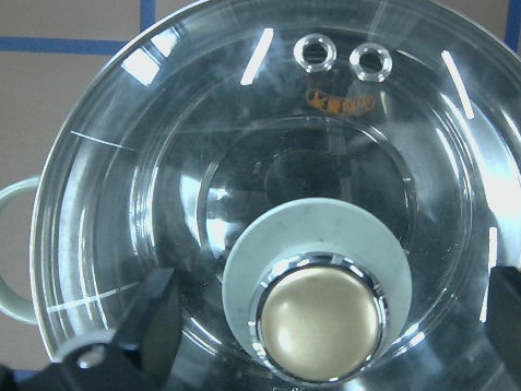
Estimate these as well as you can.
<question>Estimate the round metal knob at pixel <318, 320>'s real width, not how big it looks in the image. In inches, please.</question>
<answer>1.2</answer>
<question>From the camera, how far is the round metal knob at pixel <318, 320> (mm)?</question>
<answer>130</answer>
